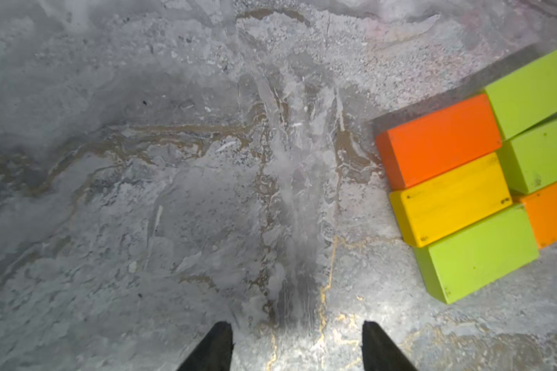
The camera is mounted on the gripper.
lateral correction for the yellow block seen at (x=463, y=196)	Right
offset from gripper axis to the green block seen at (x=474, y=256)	Right: 9.2 centimeters, up: 0.8 centimeters
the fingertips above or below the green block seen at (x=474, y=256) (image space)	Below
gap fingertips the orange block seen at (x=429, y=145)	10.6 centimeters
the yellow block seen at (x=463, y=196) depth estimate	12.4 centimeters
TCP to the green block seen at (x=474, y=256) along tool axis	3.6 centimeters
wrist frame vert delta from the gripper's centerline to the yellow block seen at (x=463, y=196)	Up: 3.4 centimeters
